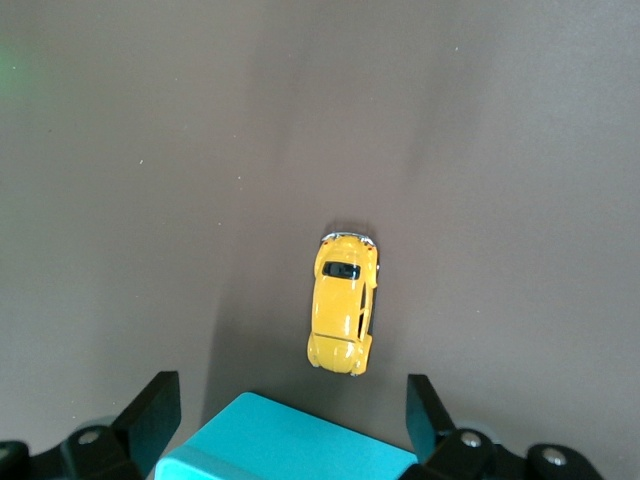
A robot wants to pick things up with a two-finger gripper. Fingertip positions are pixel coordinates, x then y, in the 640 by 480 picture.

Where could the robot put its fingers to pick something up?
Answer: [[307, 295], [386, 308]]

